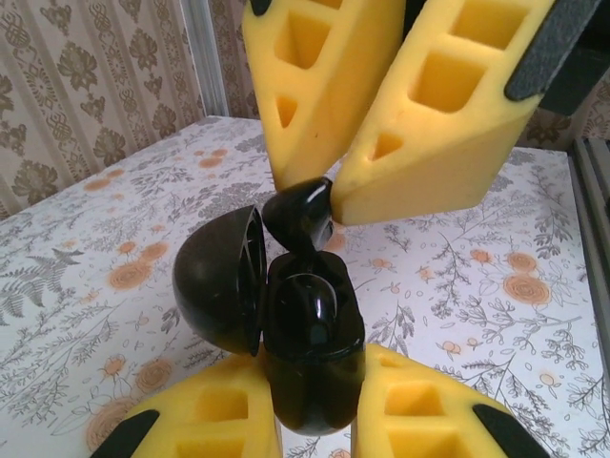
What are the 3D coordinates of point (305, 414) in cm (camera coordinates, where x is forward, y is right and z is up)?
(7.0, -0.1, -3.5)

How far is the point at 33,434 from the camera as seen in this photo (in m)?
0.262

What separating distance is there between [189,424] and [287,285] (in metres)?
0.029

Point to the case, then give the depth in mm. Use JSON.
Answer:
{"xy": [315, 324], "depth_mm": 66}

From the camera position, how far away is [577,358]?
0.282m

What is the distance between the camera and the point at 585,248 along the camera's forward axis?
387mm

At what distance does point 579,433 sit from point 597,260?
20.2 cm

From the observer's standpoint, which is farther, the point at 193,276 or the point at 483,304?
the point at 483,304

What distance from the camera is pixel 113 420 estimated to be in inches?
10.47

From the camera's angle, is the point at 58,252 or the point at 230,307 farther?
the point at 58,252

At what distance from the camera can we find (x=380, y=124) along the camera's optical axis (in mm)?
66

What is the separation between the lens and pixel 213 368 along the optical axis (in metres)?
0.076

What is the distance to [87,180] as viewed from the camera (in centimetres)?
60.8

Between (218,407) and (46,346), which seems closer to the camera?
(218,407)

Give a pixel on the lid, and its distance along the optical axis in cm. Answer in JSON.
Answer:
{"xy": [217, 277], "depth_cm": 6.5}

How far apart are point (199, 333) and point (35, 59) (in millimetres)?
651

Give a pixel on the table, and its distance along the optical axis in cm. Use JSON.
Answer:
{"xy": [86, 248], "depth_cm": 44.7}

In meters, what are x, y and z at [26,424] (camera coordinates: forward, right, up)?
(0.268, -0.206, -0.142)

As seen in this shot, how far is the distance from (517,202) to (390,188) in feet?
1.534

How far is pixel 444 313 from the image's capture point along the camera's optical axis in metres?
0.327
